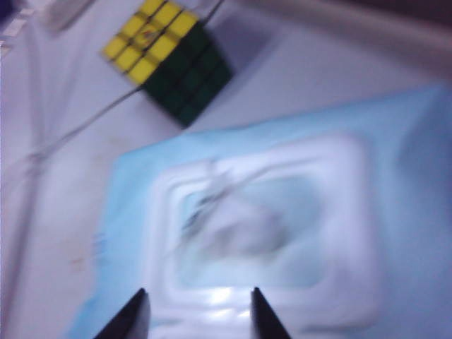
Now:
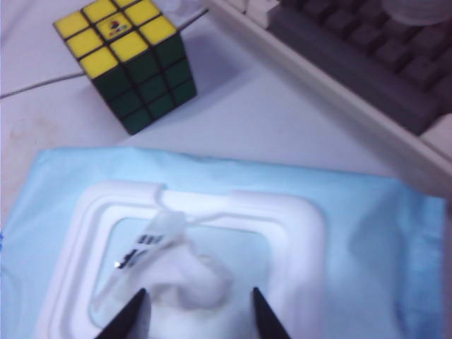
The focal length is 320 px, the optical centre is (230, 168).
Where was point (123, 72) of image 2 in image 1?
[165, 70]
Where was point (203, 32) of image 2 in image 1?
[227, 14]
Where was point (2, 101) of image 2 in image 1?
[81, 131]
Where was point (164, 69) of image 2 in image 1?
[198, 58]
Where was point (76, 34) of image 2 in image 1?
[119, 53]
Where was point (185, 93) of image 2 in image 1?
[222, 76]
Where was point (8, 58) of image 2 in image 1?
[77, 95]
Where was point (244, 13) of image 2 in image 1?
out of view
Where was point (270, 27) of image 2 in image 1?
out of view
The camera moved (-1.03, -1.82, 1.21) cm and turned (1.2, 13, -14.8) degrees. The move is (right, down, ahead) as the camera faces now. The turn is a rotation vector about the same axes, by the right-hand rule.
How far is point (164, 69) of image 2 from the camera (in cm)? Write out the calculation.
In image 1: (198, 58)
Lens distortion: small
Without the rotation = (198, 58) rotated by (-1.2, -13, 14.8) degrees = (153, 47)
Shift in y = 47 - 69 = -22 px
Pixels from centre = 47 - 168 = -121 px
Depth = (focal length · move down - pixels from centre · move ahead) / shift = (320 · (-1.82) - (-121) · 1.21) / (-22) = (-582.4 - (-146.41)) / (-22) = -435.99 / (-22) = 19.8 cm
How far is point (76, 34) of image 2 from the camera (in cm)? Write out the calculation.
In image 1: (119, 53)
Lens distortion: small
Without the rotation = (119, 53) rotated by (-1.2, -13, 14.8) degrees = (69, 13)
Shift in y = 13 - 34 = -21 px
Pixels from centre = 13 - 168 = -155 px
Depth = (focal length · move down - pixels from centre · move ahead) / shift = (320 · (-1.82) - (-155) · 1.21) / (-21) = (-582.4 - (-187.55)) / (-21) = -394.85 / (-21) = 18.8 cm
